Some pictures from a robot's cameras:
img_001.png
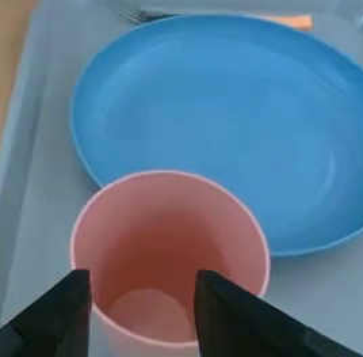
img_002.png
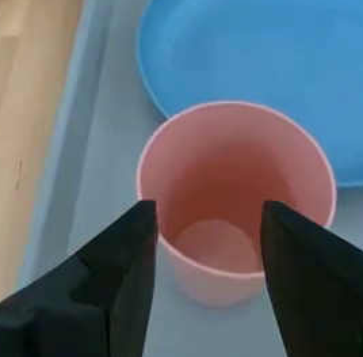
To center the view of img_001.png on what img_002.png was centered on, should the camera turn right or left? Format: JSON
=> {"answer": "left"}
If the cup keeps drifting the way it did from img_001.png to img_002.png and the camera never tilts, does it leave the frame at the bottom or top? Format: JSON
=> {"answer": "top"}
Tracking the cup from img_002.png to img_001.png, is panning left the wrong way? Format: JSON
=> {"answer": "no"}
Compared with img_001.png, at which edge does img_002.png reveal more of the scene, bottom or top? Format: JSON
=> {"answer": "bottom"}
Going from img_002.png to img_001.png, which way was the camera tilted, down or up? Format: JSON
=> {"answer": "up"}
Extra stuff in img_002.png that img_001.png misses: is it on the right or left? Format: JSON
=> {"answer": "left"}
